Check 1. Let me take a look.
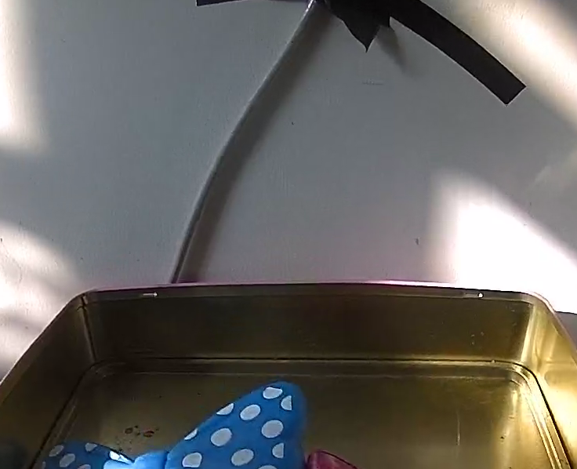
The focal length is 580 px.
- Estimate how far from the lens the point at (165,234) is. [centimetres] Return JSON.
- {"result_cm": 37}
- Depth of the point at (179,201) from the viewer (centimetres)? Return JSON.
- {"result_cm": 36}
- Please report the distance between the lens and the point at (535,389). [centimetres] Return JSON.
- {"result_cm": 34}
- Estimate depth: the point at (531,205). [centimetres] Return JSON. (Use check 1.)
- {"result_cm": 37}
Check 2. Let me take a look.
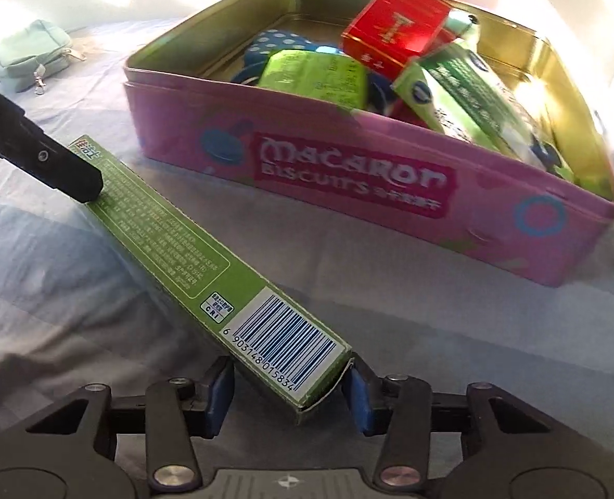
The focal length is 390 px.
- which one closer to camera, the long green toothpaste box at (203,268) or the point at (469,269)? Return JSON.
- {"result": "long green toothpaste box at (203,268)"}
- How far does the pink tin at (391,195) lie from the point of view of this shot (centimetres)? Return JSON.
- {"result_cm": 20}
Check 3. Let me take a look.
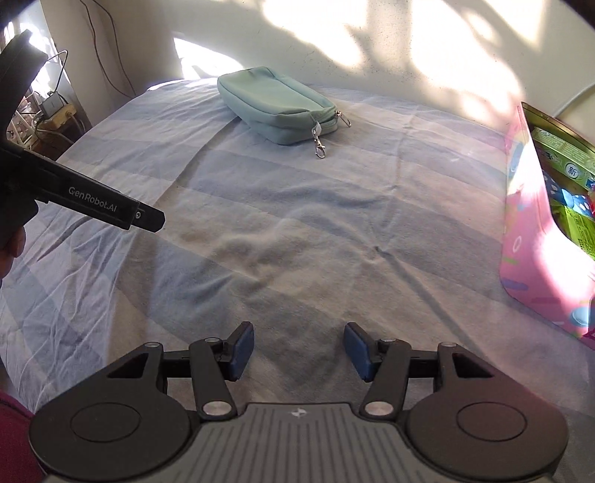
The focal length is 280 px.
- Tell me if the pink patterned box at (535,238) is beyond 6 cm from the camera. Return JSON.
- {"result": true}
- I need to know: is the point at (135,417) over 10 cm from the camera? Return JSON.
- {"result": false}
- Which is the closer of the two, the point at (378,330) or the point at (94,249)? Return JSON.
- {"result": "point at (378,330)"}
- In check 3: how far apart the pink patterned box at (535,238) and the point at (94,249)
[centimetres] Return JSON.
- {"result_cm": 37}
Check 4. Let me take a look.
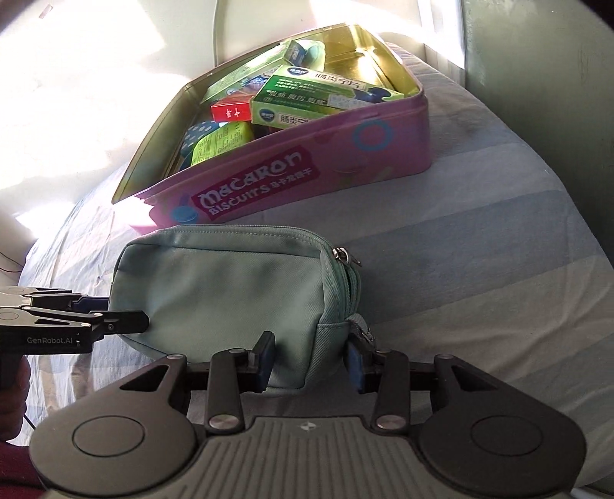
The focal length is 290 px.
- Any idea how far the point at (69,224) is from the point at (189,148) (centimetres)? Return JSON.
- {"result_cm": 40}
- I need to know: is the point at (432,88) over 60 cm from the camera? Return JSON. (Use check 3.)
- {"result": false}
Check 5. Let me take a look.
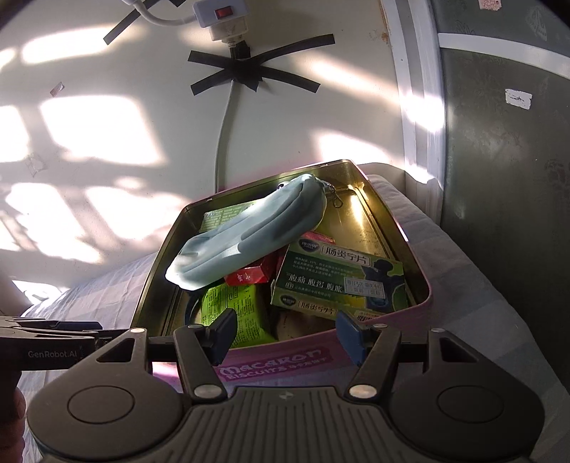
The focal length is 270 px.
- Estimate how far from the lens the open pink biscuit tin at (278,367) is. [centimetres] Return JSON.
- {"result_cm": 22}
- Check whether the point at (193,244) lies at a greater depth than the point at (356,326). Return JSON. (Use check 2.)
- {"result": false}
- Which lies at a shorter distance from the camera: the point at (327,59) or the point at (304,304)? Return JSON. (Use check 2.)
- {"result": "point at (304,304)"}
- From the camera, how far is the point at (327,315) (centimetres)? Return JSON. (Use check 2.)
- {"result_cm": 19}
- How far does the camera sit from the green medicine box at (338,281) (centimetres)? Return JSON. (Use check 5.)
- {"result_cm": 24}
